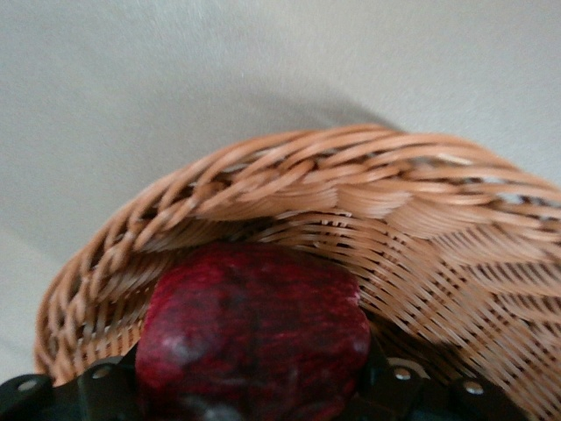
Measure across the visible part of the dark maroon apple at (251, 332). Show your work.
Actual size ≈ 7.7 cm
Opposite edges: (143, 332), (369, 332)
Apparent size = 369 − 143 = 226 px
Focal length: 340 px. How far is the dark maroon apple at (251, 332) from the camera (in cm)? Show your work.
Depth = focal length × actual size ÷ apparent size = 340 × 7.7 ÷ 226 = 11.6 cm
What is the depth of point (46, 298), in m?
0.122
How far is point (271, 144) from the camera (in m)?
0.100
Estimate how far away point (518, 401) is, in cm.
15.1
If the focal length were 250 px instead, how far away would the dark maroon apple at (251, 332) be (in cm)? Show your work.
Depth = focal length × actual size ÷ apparent size = 250 × 7.7 ÷ 226 = 8.5 cm
